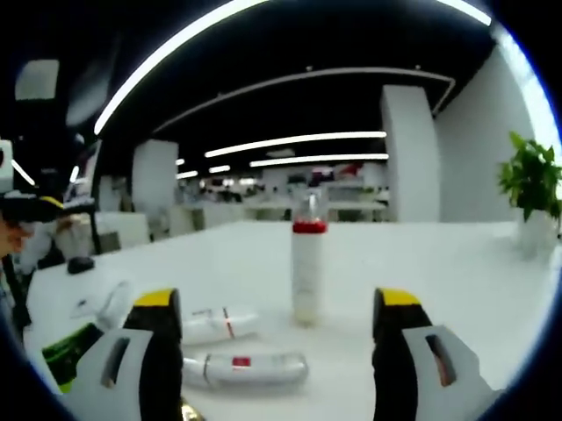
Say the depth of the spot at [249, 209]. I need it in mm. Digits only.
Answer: 2957
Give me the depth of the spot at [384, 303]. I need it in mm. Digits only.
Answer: 80
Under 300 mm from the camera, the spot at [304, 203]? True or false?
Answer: True.
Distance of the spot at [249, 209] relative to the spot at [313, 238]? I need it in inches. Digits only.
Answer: 110.9
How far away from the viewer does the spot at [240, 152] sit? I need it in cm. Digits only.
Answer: 500.7
